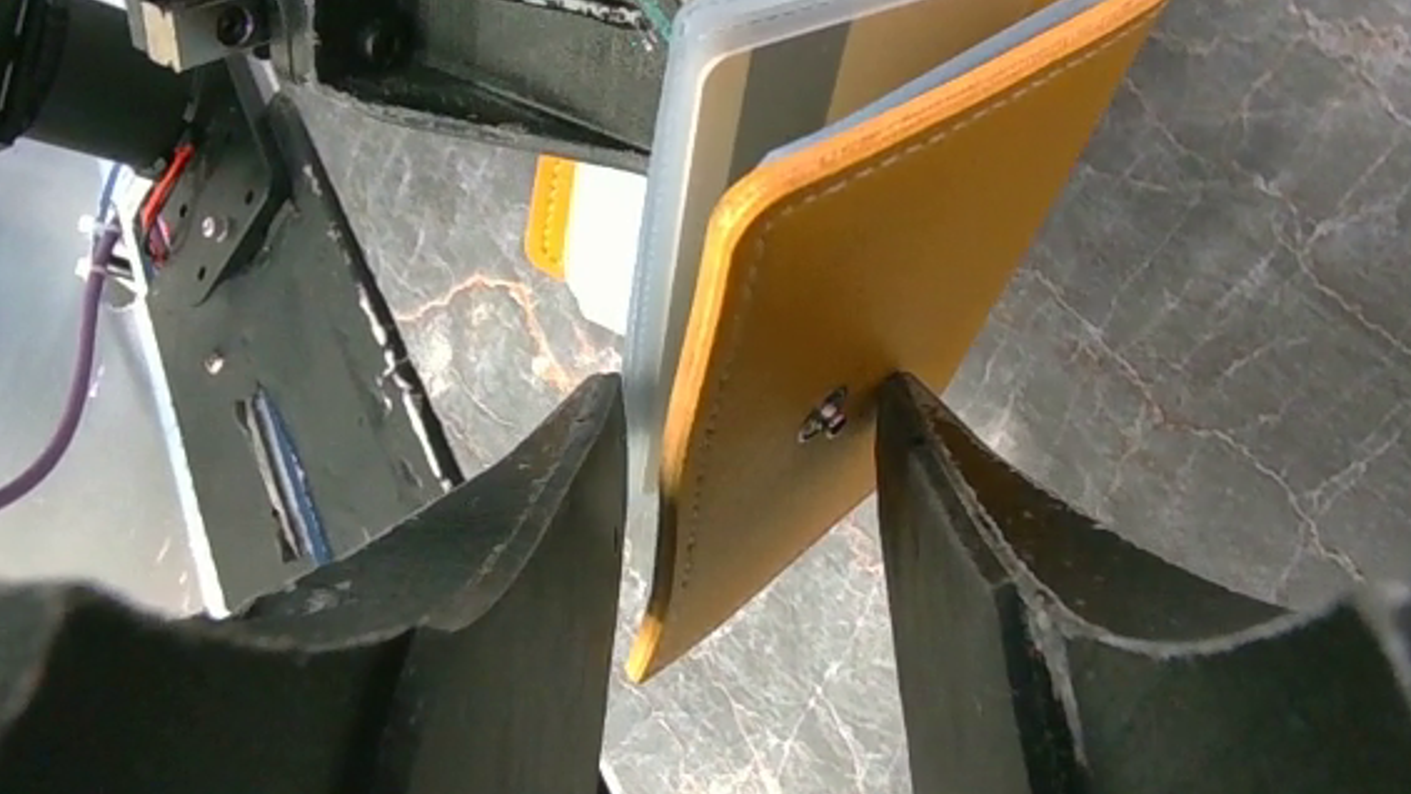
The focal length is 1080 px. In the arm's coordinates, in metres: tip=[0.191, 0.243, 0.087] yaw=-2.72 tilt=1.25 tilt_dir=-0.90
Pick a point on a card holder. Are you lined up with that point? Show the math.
Card holder: pixel (867, 235)
Spot straight below the gripper: (1003, 448)
Offset right in the picture ≈ 0.036 m (as if seen from straight overhead; perspective puts the point's pixel left of the landing spot)
Offset up in the picture ≈ 0.009 m
Picture right, in the arm's axes = (cos(yaw), sin(yaw)) = (cos(-2.72), sin(-2.72)) = (-0.912, -0.409)
Picture up, in the arm's axes = (-sin(yaw), cos(yaw)) = (0.409, -0.912)
Move = offset right × picture right + offset up × picture up = 0.036 × (-0.912, -0.409) + 0.009 × (0.409, -0.912) = (-0.029, -0.023) m
New position = tip + move = (0.191, 0.243) + (-0.029, -0.023) = (0.162, 0.220) m
Distance to move = √((-0.029)² + (-0.023)²) = 0.037 m
Lined up (within 0.02 m)? 0.037 ≥ 0.02, so no
